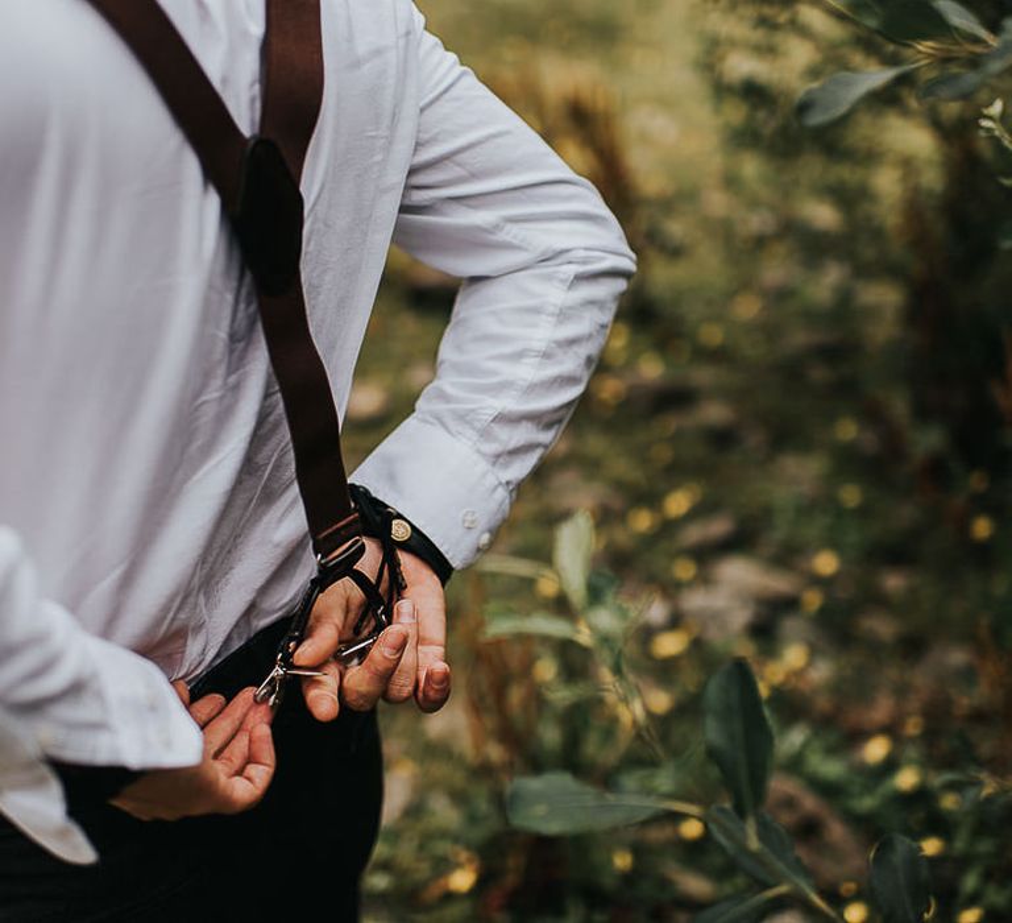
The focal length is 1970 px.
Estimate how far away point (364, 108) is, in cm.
113.8
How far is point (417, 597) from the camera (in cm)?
126.5
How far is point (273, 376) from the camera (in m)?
1.134
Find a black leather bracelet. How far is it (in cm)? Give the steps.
Location: (398, 530)
Edges: (348, 489), (452, 575)
Span in pixels = sqrt((452 - 348)^2 + (575 - 489)^2) = 135 px
Real span ≈ 8.8 cm
Distance = focal length * real span / span in pixels = 1970 * 8.8 / 135 = 128.4 cm
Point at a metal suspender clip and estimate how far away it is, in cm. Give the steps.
Location: (306, 608)
Edges: (265, 700), (364, 542)
Span in pixels = sqrt((364 - 265)^2 + (700 - 542)^2) = 186 px
Real span ≈ 11.3 cm
Distance = focal length * real span / span in pixels = 1970 * 11.3 / 186 = 119.7 cm
